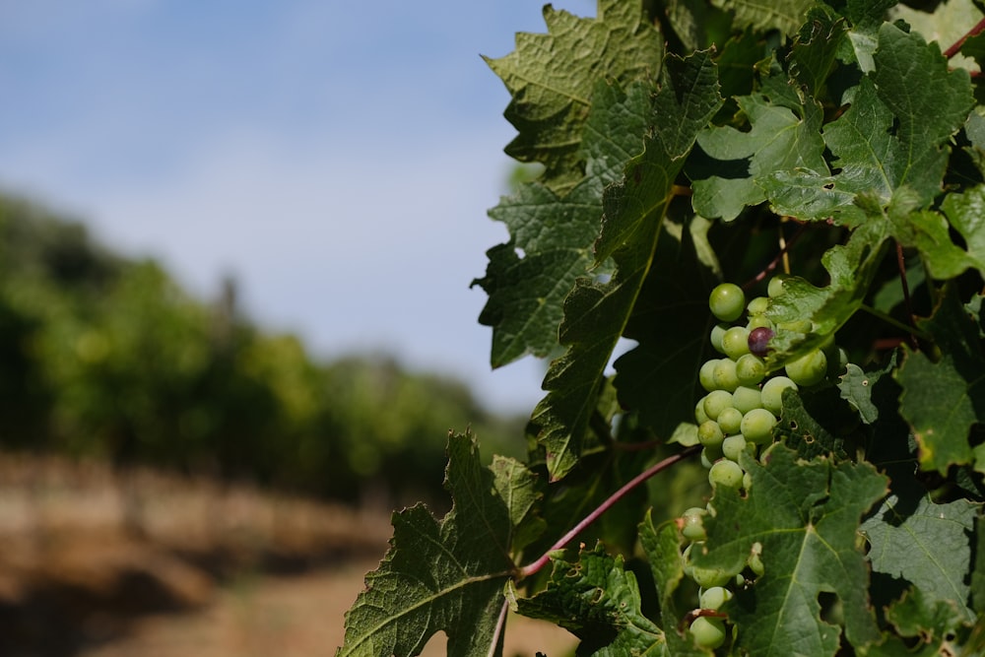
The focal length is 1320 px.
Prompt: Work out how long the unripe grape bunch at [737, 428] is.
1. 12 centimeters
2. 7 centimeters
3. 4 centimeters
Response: 1.

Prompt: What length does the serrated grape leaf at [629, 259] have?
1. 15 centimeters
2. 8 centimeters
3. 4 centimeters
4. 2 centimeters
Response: 1.

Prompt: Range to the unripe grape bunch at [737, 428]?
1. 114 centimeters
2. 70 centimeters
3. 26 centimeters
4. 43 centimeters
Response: 4.

